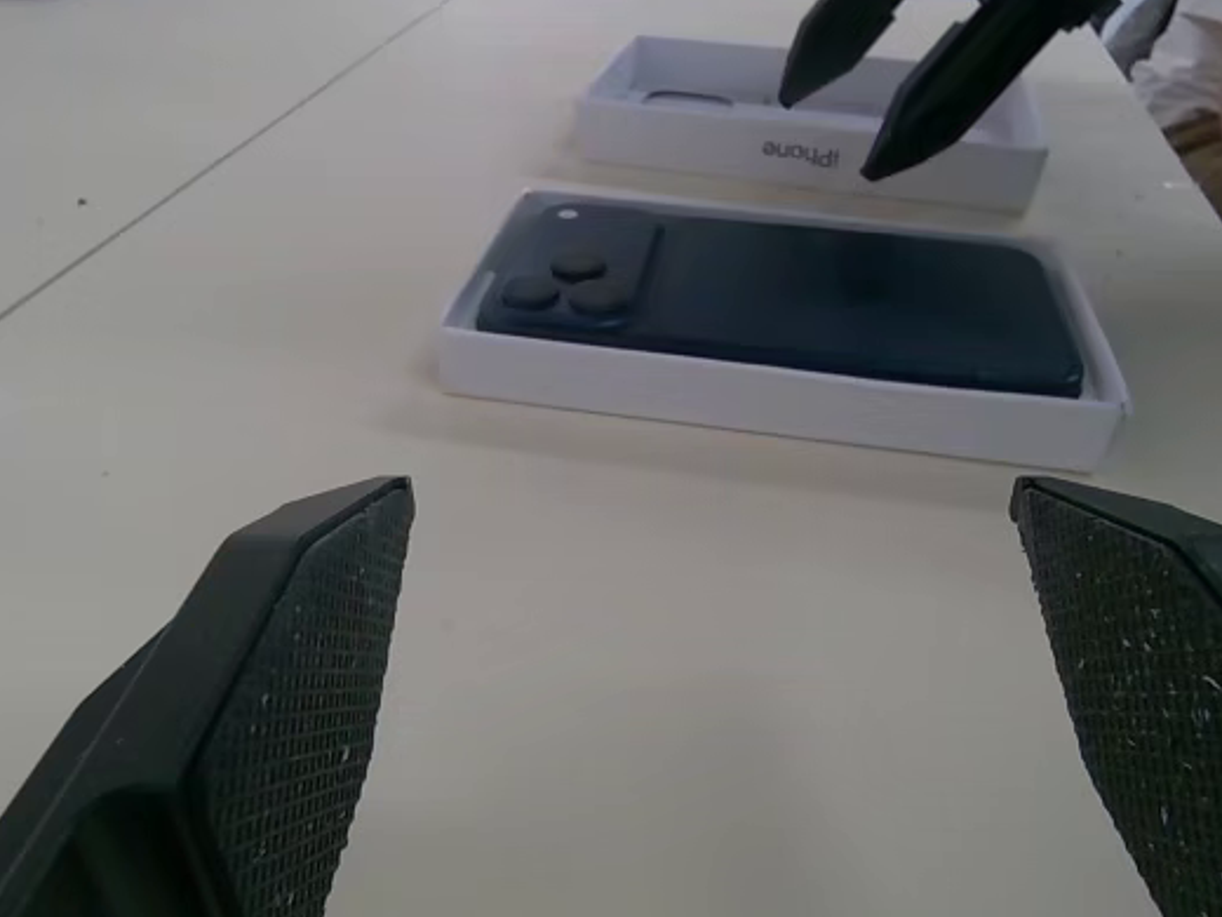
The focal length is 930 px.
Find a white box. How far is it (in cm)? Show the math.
Location: (717, 128)
Edges: (586, 93), (1046, 146)
Size in pixels = sqrt((1046 - 586)^2 + (146 - 93)^2) = 463 px
Physical size ≈ 18.6 cm
Distance = focal length * physical size / size in pixels = 930 * 18.6 / 463 = 37.4 cm
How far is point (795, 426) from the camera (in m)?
0.24
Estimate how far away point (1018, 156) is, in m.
0.35
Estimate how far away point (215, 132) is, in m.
0.41
